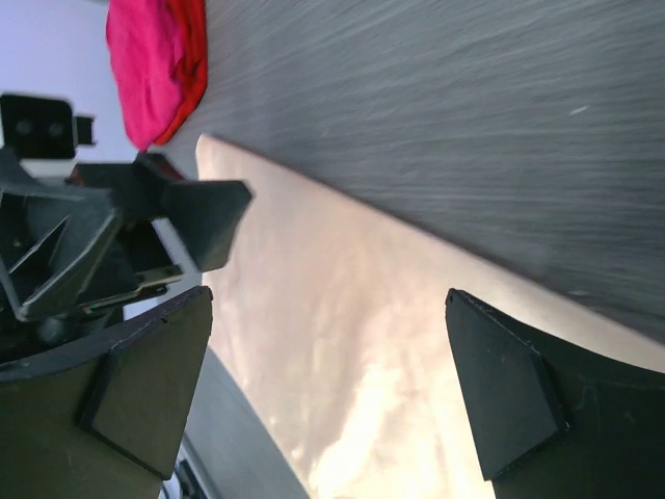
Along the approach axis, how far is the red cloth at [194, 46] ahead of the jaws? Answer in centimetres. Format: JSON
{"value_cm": 34.1}
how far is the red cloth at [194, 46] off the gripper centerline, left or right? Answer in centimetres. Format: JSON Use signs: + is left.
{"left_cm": 14.1}
